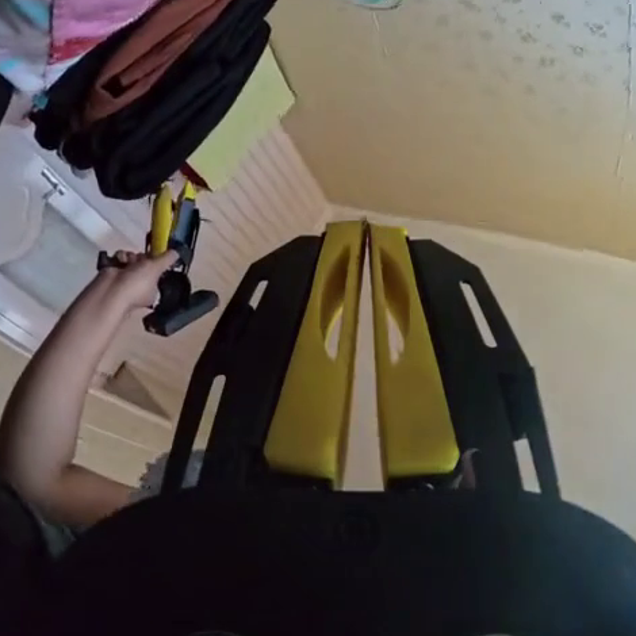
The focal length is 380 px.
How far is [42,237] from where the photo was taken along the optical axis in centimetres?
190.6

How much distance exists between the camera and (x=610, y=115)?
1.278m

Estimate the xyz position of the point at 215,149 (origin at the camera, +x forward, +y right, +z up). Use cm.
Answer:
(219.0, -66.6, 101.5)

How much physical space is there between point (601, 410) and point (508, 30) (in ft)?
7.599

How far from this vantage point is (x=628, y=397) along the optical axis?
1.969 m

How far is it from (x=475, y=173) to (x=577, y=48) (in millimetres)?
1126

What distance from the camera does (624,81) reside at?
3.548ft

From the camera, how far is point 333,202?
3439 mm

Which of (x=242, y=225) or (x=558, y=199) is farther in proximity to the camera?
(x=242, y=225)

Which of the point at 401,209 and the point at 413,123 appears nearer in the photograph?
the point at 413,123

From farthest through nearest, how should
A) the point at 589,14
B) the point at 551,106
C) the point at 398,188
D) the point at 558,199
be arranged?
the point at 398,188
the point at 558,199
the point at 551,106
the point at 589,14

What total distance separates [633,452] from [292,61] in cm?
334.0

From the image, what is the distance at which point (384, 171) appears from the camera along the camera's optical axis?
2.633 m

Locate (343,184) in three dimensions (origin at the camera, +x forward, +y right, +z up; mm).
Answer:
(3082, 198, 1116)

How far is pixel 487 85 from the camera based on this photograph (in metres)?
1.538

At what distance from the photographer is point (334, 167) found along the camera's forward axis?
2.898 m

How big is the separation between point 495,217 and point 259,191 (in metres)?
1.816

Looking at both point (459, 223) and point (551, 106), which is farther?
point (459, 223)

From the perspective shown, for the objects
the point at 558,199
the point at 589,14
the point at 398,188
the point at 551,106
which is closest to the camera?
the point at 589,14

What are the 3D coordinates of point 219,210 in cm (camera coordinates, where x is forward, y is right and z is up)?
(266.6, -72.9, 75.2)

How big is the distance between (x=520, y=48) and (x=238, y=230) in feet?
7.505

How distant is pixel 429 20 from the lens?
1.357 metres

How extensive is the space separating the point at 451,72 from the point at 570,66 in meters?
0.615
